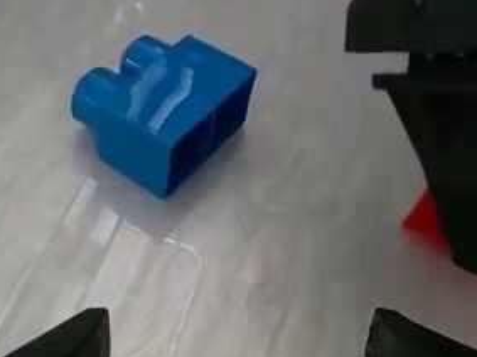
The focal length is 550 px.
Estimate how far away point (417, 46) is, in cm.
14.2
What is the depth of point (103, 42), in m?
0.281
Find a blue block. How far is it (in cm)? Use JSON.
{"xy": [160, 110], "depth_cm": 21.0}
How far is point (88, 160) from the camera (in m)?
0.233
